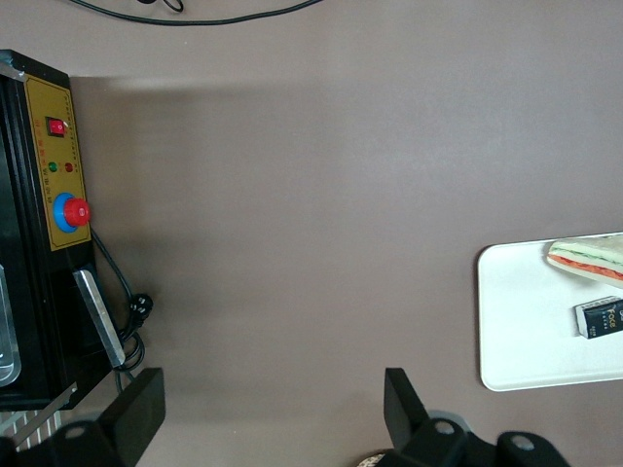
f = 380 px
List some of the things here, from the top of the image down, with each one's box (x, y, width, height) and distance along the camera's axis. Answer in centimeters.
- black power cord: [92, 229, 62, 164], 57.3 cm
- sandwich: [547, 234, 76, 54], 53.6 cm
- white tray: [478, 240, 145, 151], 63.2 cm
- small black box: [575, 297, 48, 42], 60.2 cm

